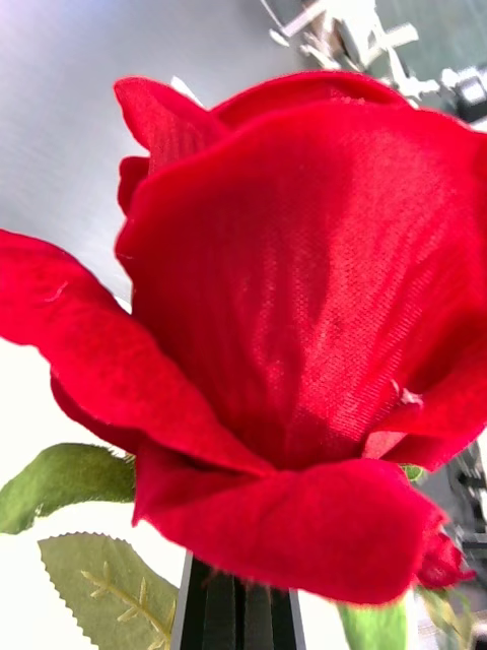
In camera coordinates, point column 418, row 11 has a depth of 359 centimetres.
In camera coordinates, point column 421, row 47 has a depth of 377 centimetres.
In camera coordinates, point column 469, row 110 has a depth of 187 centimetres.
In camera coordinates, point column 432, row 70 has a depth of 379 centimetres.
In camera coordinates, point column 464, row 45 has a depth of 367 centimetres.
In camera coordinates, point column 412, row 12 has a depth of 361 centimetres.
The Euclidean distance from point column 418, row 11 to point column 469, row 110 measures 257 centimetres.
